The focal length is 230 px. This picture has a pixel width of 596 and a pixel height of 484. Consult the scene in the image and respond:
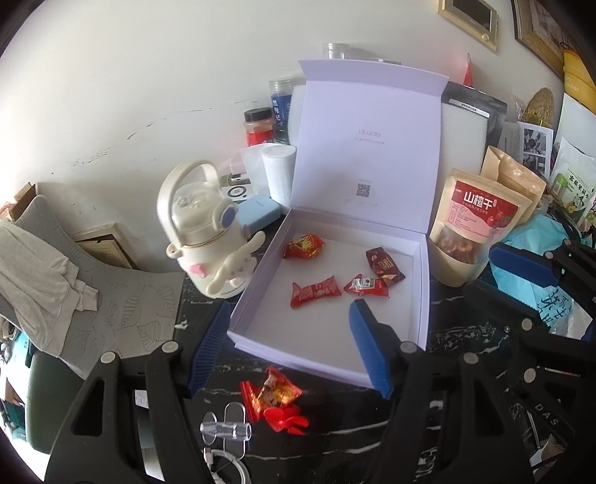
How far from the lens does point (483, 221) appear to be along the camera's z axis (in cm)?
22.5

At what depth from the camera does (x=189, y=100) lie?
1.396ft

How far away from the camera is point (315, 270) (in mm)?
350

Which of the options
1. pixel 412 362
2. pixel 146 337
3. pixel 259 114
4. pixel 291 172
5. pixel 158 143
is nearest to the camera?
pixel 412 362

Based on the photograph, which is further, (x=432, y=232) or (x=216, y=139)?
(x=216, y=139)

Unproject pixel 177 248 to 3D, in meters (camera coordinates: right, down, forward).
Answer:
(-0.136, 0.011, 0.253)

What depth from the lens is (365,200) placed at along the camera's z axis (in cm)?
33.1

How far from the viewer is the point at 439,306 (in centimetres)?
28.4

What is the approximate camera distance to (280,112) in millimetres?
422

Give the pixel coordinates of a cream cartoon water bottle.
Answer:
(209, 238)

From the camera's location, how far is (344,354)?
25.8cm

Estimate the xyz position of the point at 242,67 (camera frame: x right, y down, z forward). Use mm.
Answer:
(-105, -374, 387)

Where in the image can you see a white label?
(367, 287)

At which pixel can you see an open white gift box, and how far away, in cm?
[257,283], 30.1 cm

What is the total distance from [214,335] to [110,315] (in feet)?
2.586

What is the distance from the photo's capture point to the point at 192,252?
0.813 feet

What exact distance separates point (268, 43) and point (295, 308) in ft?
1.694

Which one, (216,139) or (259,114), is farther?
(216,139)

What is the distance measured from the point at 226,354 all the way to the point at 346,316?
170 mm

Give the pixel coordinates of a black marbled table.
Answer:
(335, 421)

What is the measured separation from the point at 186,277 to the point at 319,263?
0.229m
